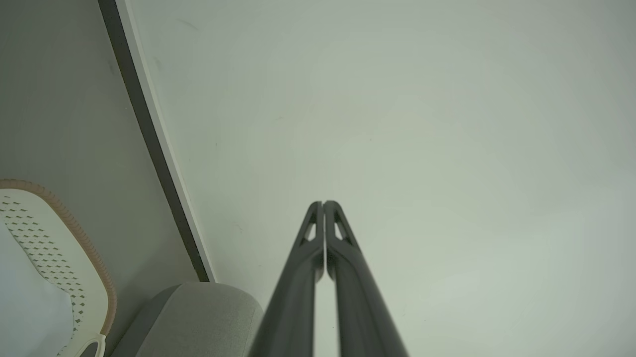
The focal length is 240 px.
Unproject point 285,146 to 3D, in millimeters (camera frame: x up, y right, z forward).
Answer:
(116, -91, 665)

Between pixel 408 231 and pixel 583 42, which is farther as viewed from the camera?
pixel 408 231

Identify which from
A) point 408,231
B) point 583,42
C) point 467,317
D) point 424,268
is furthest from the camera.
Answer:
point 467,317

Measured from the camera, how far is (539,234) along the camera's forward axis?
30.37 inches

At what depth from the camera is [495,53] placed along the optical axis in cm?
52.7

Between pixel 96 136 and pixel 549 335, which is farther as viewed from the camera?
pixel 549 335

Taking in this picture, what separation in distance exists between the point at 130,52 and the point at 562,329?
1.91 m

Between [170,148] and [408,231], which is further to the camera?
[408,231]

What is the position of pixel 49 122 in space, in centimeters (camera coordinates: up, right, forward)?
(12.2, -49.5, 41.8)

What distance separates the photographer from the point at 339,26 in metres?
0.52

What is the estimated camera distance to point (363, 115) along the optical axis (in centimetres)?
61.5

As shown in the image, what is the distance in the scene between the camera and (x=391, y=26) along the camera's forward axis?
513 millimetres

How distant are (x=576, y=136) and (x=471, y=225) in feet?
1.17

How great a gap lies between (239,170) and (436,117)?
55.4 cm

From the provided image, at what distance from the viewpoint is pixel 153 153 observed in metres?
0.68

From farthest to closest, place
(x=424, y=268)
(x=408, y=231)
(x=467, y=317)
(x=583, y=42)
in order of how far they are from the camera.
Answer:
(x=467, y=317)
(x=424, y=268)
(x=408, y=231)
(x=583, y=42)

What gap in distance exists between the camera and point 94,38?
1.631ft

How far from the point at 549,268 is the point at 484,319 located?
0.35 m

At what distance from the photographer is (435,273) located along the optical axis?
897 mm

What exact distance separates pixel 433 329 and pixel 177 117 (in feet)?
4.26

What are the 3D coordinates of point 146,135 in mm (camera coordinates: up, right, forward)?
(148, -474, 656)

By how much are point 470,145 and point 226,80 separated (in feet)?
2.12

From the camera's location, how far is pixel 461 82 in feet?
1.84
